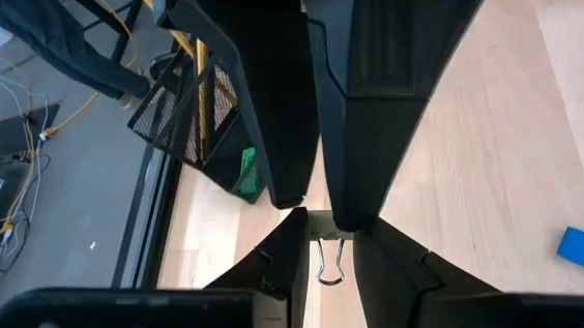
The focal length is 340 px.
Please report how much more distance separates the camera from the spot at pixel x=256, y=161 than from the spot at pixel x=312, y=227.
Roughly 0.22m.

Any idea how far the spot at pixel x=67, y=195 is from the spot at pixel x=276, y=259?
Just about 2.57m.

Hey, which is nearer the camera, the spot at pixel x=276, y=259 or the spot at pixel x=85, y=262?
The spot at pixel x=276, y=259, by the look of it.

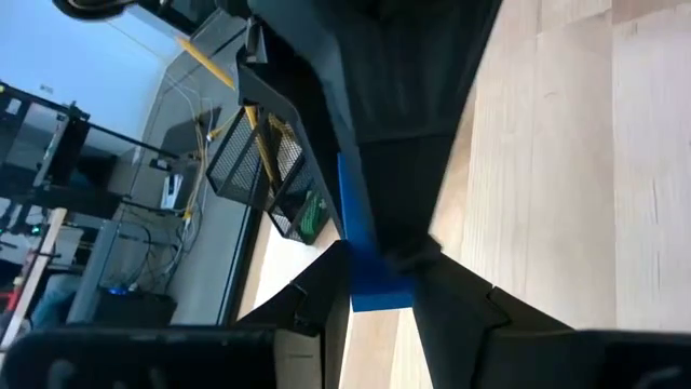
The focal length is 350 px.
Please report how much more distance separates the camera from the spot at pixel x=163, y=118 than from the spot at pixel x=577, y=58.
Roughly 3.99m.

Any idea how far the spot at pixel x=254, y=86 is from the spot at pixel x=163, y=118?
Just about 4.75m.

Hey, which is nearer the camera, the spot at pixel x=254, y=86 or the spot at pixel x=437, y=352?
The spot at pixel x=437, y=352, by the look of it.

